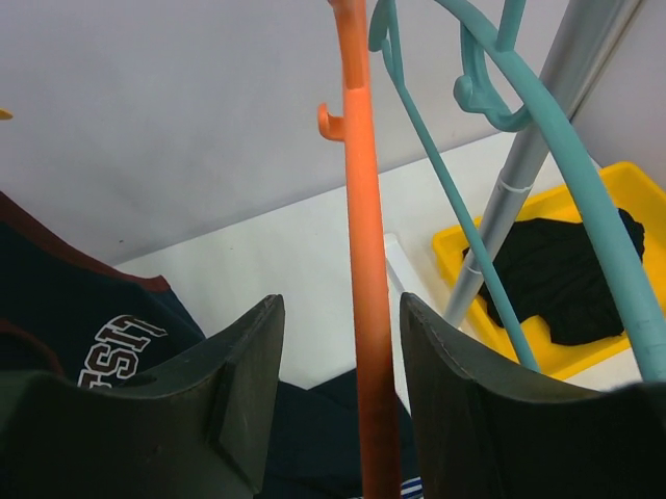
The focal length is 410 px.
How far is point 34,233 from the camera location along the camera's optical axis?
0.275 m

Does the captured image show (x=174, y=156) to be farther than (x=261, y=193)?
No

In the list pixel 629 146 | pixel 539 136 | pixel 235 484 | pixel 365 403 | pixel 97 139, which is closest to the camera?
pixel 235 484

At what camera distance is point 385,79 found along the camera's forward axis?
0.580 m

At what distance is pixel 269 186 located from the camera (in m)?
0.669

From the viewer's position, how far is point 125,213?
0.600 meters

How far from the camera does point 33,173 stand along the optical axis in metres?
0.492

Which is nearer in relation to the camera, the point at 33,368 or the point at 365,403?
the point at 365,403

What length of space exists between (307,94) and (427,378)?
0.515 meters

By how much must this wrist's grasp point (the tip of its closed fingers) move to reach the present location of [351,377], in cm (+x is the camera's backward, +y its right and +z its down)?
(-39.8, 1.6, 15.3)

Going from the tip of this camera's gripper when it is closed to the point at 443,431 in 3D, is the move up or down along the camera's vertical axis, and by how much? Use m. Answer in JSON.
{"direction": "down", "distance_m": 0.018}

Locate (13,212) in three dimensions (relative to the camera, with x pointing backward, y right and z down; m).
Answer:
(-0.261, -0.211, -0.024)

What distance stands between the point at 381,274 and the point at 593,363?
0.502 meters

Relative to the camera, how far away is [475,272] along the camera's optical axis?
353 millimetres

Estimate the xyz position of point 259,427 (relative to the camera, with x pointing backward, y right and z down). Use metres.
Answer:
(-0.106, -0.021, 0.047)

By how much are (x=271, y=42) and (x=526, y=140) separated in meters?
0.360

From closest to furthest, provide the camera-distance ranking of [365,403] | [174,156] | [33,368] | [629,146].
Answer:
[365,403]
[33,368]
[174,156]
[629,146]

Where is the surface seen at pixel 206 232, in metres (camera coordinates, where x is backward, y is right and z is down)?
(-0.699, -0.227, -0.031)

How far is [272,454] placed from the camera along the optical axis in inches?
18.53

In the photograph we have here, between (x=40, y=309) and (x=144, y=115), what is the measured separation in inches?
11.40

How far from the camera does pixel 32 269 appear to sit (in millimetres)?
274

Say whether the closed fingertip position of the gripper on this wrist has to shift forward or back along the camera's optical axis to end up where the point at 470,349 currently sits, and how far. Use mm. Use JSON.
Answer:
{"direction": "back", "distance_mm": 58}

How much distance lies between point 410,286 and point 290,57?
1.154ft

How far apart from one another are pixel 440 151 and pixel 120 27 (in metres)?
0.553

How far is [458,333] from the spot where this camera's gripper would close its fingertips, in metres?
0.055

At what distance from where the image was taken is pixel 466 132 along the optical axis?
0.753m

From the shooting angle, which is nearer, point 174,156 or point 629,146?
point 174,156
